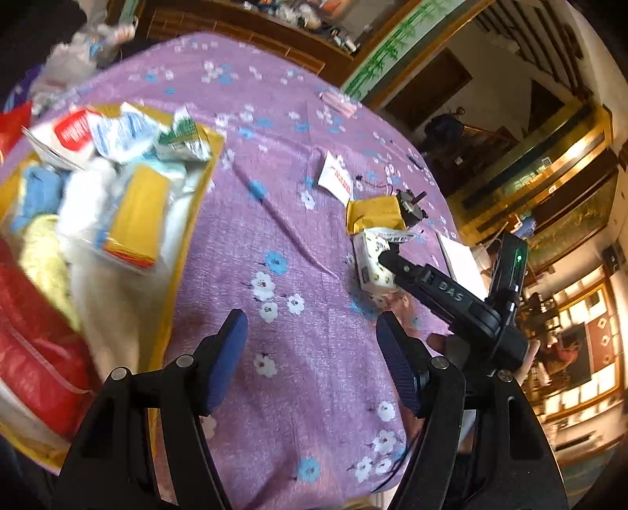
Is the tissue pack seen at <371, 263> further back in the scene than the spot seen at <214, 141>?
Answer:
Yes.
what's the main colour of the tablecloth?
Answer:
purple
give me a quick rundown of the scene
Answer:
A table with a flowered cloth holds a yellow-rimmed container full of cloths and packets on the left, with a few small packets and a small white box further right. Black gripper jaws reach in from the bottom, and a hand is holding a black device on the right. The room behind has wooden furniture and a bright window.
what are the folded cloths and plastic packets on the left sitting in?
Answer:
a yellow-rimmed container
